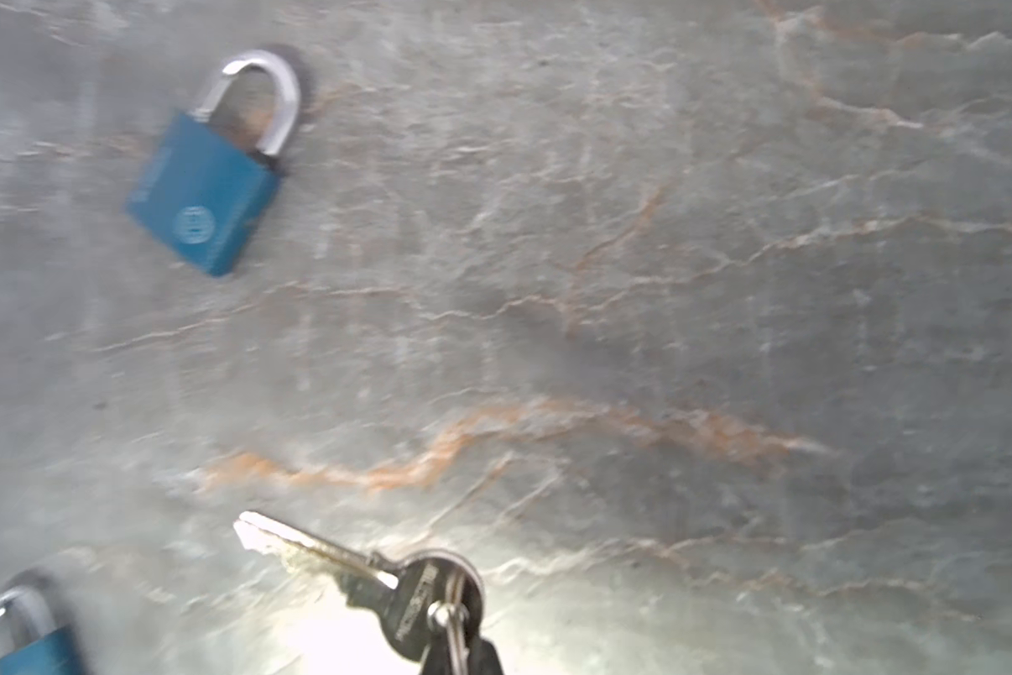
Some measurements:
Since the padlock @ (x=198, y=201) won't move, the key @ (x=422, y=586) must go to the left in the image to meet it.
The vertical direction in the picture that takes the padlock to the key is down.
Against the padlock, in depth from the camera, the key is closer.
